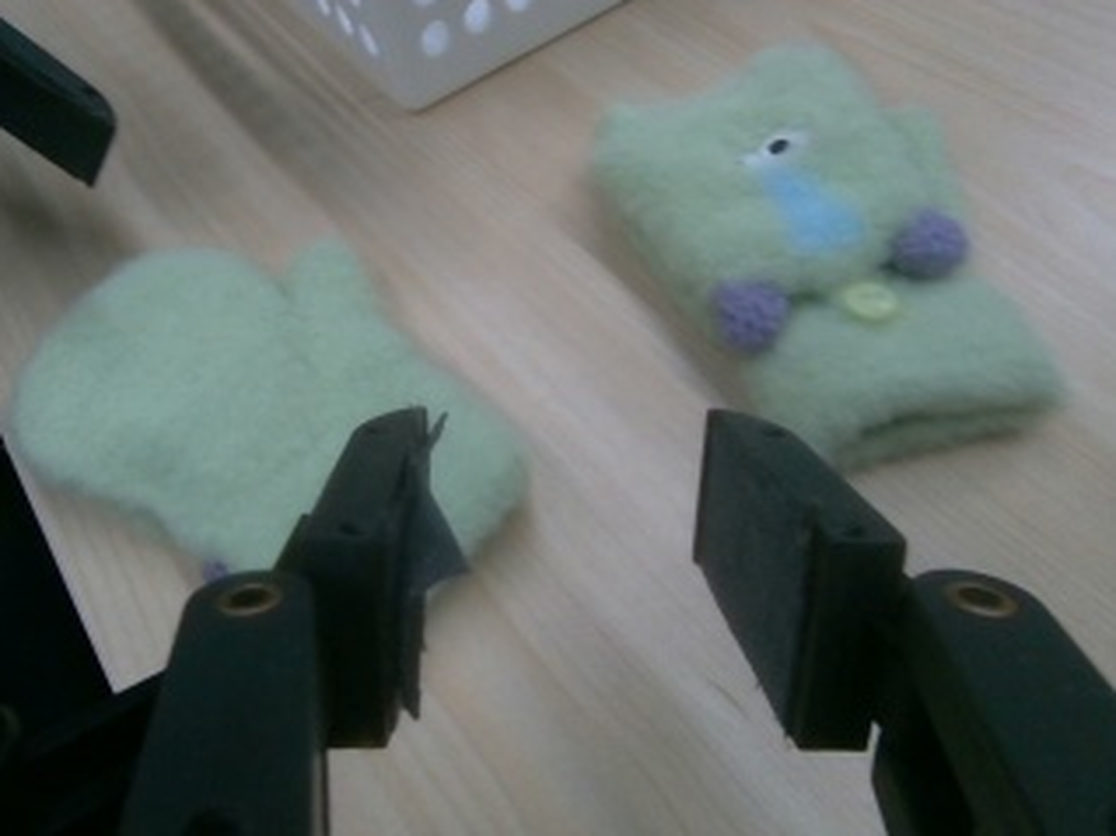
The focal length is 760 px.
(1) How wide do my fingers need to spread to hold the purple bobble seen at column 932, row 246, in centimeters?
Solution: 1.6
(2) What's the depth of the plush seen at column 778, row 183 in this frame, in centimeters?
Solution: 17.2
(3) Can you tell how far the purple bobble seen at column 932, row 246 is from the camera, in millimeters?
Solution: 161
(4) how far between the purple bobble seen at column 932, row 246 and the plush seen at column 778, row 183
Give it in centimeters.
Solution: 3.5
